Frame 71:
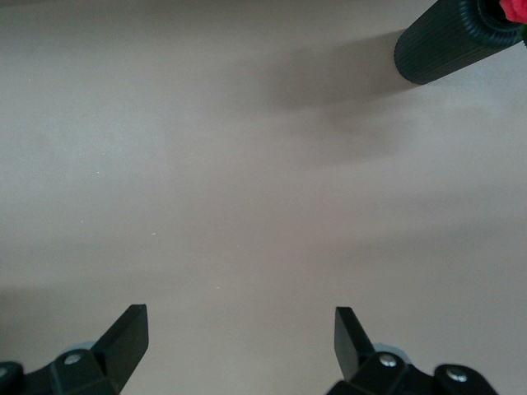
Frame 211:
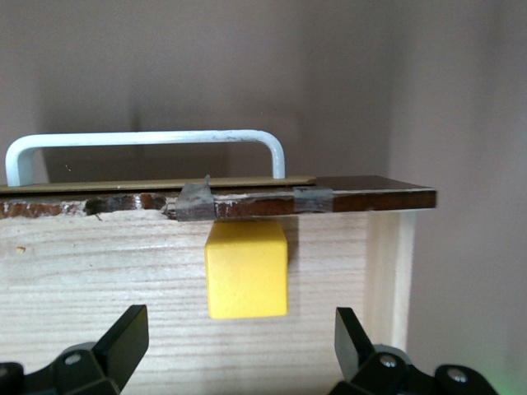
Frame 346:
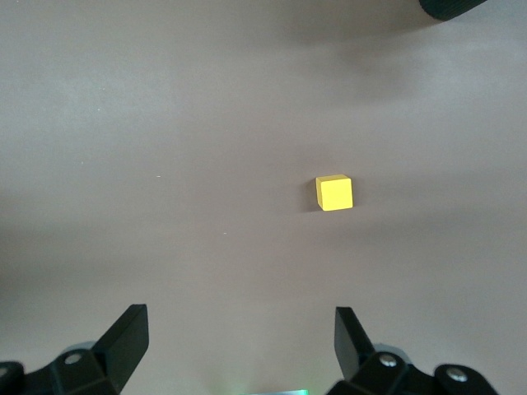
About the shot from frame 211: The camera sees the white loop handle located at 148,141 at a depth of 18.9 cm.
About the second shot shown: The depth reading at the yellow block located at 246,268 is 19.1 cm.
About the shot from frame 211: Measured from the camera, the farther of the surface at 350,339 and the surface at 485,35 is the surface at 485,35.
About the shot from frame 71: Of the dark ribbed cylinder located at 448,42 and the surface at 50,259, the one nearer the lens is the dark ribbed cylinder located at 448,42.
